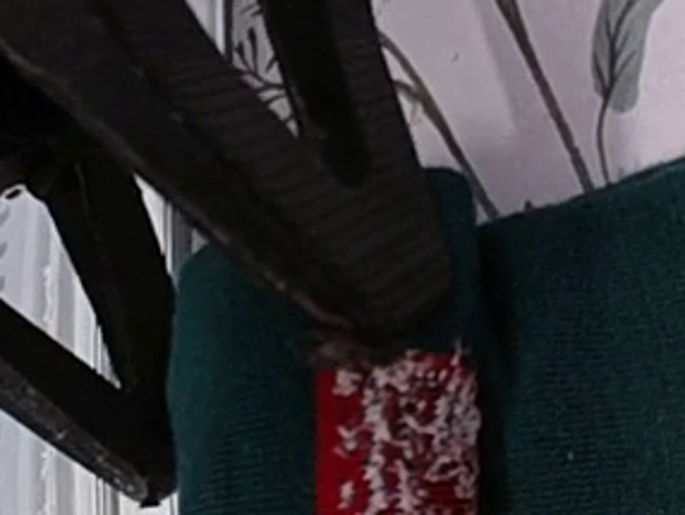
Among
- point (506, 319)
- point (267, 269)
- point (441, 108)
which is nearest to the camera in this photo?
point (267, 269)

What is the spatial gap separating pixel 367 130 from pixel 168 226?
91 mm

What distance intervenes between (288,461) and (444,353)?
0.062 ft

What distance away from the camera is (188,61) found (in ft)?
0.23

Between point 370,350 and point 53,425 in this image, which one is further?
point 53,425

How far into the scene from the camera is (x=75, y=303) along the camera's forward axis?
188mm

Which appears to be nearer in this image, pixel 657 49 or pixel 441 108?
pixel 657 49

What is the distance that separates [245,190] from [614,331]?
43 millimetres

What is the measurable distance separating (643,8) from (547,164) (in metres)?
0.02

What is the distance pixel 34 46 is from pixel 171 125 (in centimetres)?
1.4

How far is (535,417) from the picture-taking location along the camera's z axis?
0.09 metres

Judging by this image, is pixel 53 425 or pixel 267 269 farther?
pixel 53 425

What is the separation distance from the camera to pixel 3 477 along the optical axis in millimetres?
201

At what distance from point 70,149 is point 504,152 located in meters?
0.07

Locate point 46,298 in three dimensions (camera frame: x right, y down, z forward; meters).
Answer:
(-0.075, 0.011, 0.198)

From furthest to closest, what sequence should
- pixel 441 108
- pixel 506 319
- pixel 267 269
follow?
pixel 441 108 → pixel 506 319 → pixel 267 269

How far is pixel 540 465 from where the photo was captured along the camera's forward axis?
8.8cm

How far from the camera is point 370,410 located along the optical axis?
0.254 ft

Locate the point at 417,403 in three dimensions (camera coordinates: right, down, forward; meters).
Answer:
(0.007, 0.014, 0.079)

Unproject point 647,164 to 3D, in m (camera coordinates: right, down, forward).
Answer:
(0.037, -0.011, 0.093)

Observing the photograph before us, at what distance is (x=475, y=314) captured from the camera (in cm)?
9.2

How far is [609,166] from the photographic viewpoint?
0.317 ft

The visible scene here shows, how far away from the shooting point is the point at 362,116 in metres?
0.09
